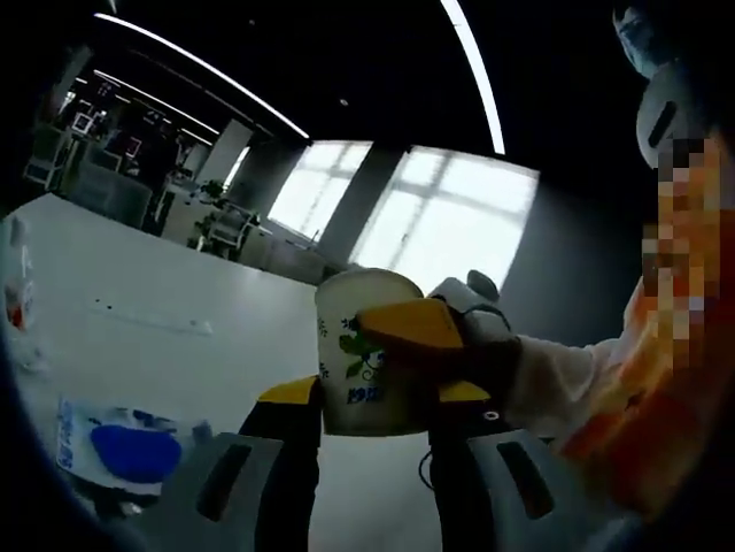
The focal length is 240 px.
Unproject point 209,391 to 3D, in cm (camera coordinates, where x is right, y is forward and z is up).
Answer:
(-24.6, 27.0, -17.7)

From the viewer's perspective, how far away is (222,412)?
0.25 meters

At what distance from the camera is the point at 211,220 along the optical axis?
2.65 meters

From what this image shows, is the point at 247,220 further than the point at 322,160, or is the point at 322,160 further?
the point at 322,160

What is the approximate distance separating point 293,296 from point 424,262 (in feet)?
5.71

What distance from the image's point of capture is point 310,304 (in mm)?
1024

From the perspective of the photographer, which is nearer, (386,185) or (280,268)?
(280,268)

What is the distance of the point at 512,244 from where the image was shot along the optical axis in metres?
2.02

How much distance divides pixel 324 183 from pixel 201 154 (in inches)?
135.18

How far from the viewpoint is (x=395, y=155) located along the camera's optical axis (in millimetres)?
3028

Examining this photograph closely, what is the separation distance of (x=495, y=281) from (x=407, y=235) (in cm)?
110.6

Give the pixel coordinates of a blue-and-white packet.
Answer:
(126, 449)

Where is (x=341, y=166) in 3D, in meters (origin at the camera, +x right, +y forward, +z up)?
(-0.515, 3.566, 1.694)

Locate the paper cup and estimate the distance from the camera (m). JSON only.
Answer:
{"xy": [368, 357], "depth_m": 0.097}

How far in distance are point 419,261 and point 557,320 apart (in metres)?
1.51

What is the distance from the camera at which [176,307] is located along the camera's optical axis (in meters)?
0.40

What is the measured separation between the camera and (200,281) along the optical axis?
59.2cm

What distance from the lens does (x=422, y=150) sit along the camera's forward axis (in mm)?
2870

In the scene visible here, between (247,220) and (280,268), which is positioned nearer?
(280,268)
